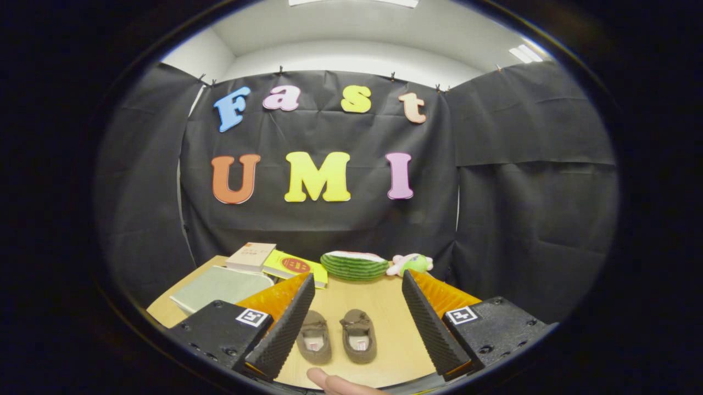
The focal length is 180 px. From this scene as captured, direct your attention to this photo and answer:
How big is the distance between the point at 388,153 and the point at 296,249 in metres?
0.842

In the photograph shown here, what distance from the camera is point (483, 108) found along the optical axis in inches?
29.49

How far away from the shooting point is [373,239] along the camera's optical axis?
1.070 meters

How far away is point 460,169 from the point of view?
40.87 inches

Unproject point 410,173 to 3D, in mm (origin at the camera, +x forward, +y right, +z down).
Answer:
(1051, 326, -221)

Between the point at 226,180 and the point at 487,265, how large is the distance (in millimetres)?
1669

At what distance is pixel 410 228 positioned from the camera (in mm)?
1076

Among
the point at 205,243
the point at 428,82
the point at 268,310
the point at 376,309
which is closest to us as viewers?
the point at 268,310

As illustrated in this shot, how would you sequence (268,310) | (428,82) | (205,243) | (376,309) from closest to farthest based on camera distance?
1. (268,310)
2. (376,309)
3. (205,243)
4. (428,82)

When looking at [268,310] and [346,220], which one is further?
[346,220]

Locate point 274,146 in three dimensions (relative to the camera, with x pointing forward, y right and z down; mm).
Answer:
(946, -490, -396)

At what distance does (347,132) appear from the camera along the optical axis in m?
1.005

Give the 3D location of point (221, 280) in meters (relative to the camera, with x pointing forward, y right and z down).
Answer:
(0.413, -0.447, 0.287)

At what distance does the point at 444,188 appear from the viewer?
3.469 feet

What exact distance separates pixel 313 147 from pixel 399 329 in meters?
1.072

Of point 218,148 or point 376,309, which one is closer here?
point 376,309

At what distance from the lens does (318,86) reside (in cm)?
93.7

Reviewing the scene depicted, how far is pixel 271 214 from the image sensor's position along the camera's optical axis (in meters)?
0.945

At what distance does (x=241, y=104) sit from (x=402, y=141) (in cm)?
115.7

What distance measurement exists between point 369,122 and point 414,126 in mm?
302

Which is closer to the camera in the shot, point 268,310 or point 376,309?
point 268,310

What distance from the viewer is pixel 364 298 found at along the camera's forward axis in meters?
0.615

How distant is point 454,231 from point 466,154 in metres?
0.591
